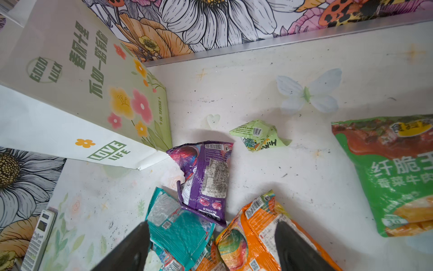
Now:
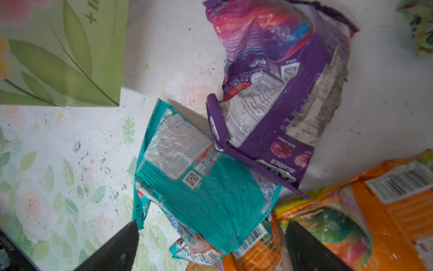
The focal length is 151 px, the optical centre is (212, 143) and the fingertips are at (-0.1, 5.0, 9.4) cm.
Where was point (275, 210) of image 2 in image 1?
[215, 239]
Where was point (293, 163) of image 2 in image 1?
[213, 208]
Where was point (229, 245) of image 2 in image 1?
[184, 258]
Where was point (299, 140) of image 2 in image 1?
[209, 196]
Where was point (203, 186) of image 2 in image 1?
[171, 227]
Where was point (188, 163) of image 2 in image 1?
[166, 217]
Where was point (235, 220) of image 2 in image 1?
[186, 243]
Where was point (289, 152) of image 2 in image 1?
[208, 202]
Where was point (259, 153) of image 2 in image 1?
[197, 206]
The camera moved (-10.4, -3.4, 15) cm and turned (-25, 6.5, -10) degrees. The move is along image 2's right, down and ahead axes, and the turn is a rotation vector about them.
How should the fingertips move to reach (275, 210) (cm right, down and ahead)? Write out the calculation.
In image 1: (215, 239)
Lens distortion: small
Corrected for the turn = (215, 239) rotated by (25, -6.5, 10) degrees = (189, 161)
Disparity in x = 189 − 275 = -86 px
Pixels from centre = 189 − 212 = -23 px
Depth = (focal length × move right − pixels from centre × move ahead) / disparity = (151 × (-10.4) − (-23) × 15) / (-86) = (-1570.4 − (-345)) / (-86) = -1225.4 / (-86) = 14.2 cm
Right of the camera ≈ 5.9 cm
Down from the camera ≈ 5.8 cm
From the fingertips = (right, down, depth) − fingertips = (5.9, 5.8, 14.2) − (-0.1, 5.0, 9.4) = (6.0, 0.8, 4.8) cm
Between the fingers? no
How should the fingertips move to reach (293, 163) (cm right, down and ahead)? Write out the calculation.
In image 1: (213, 208)
Lens distortion: small
Corrected for the turn = (213, 208) rotated by (25, -6.5, 10) degrees = (191, 137)
Disparity in x = 191 − 293 = -102 px
Pixels from centre = 191 − 212 = -21 px
Depth = (focal length × move right − pixels from centre × move ahead) / disparity = (151 × (-10.4) − (-21) × 15) / (-102) = (-1570.4 − (-315)) / (-102) = -1255.4 / (-102) = 12.3 cm
Right of the camera = (x − centre x) × depth / focal length = (293 − 212) × 12.3 / 151 = 6.6 cm
Down from the camera = (y − centre y) × depth / focal length = (163 − 143) × 12.3 / 151 = 1.6 cm
From the fingertips = (right, down, depth) − fingertips = (6.6, 1.6, 12.3) − (-0.1, 5.0, 9.4) = (6.7, -3.4, 2.9) cm
Between the fingers? no
